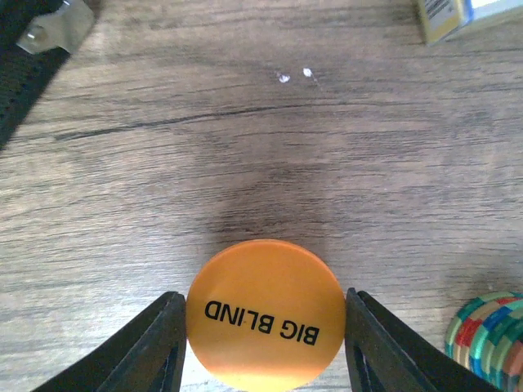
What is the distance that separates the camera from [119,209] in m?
0.113

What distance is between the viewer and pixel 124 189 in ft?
0.369

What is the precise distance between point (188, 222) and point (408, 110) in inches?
3.36

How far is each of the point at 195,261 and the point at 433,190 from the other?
8.8 cm

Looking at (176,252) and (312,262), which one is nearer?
(312,262)

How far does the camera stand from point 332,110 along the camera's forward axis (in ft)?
0.353

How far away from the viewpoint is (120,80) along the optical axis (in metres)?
0.108

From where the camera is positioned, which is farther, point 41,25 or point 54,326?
point 54,326

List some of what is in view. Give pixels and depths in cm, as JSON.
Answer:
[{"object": "orange button", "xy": [266, 322], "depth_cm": 9.1}, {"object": "desk", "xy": [245, 121], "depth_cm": 10.9}]

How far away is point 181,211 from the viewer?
113 mm

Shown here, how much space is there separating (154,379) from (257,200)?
0.202ft

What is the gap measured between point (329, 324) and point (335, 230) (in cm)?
3.4

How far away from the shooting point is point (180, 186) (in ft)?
0.367

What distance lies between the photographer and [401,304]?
115 millimetres

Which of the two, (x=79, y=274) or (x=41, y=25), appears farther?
(x=79, y=274)

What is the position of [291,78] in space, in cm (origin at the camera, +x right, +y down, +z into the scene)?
(1.1, -4.0, 10.7)

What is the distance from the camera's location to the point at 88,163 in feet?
0.366

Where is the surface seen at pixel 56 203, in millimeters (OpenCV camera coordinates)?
(-73, 3, 114)
